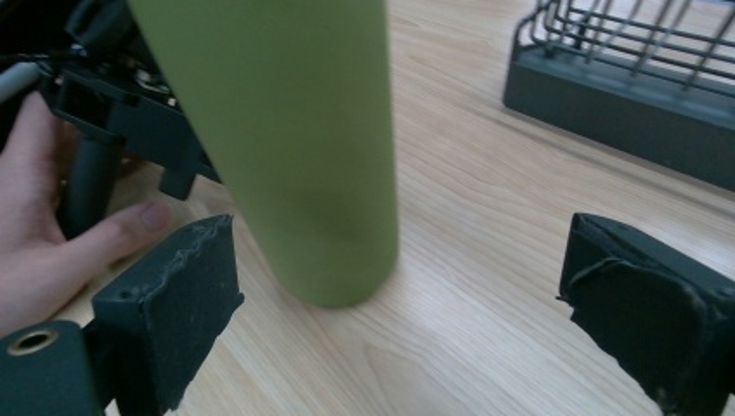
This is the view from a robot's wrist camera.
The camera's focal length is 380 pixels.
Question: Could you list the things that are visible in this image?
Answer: Green cylinder, hand, gripper jaws, dark equipment, wire rack, wooden surface.

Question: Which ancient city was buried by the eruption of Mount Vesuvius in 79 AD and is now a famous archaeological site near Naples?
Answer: Pompeii.

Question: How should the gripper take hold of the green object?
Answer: Close the jaws gently around its sides.

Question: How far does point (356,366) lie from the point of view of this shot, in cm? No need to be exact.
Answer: 17

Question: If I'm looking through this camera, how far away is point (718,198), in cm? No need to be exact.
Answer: 22

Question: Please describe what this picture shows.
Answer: The picture shows a close view of a light wood-grain surface with a green cylindrical object standing between two dark gripper jaws, a person's hand holding dark equipment on the left, and a dark wire rack at the upper right.

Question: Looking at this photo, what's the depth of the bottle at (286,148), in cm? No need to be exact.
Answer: 11

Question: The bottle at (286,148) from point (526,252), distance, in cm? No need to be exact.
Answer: 15

